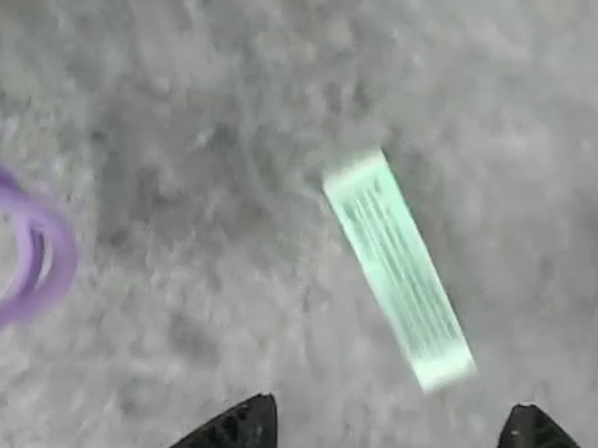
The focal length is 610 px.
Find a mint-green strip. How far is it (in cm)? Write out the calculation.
Position in the image: (399, 273)
Endpoints: (350, 165), (449, 382)
Apparent size = sqrt((449 - 350)**2 + (382 - 165)**2) = 239 px
True size ~ 6.8 cm
Distance from the camera = focal length * true size / apparent size = 610 * 6.8 / 239 = 17.4 cm
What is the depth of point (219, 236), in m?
0.162
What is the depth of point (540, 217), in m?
0.158
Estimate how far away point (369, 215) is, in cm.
15.9
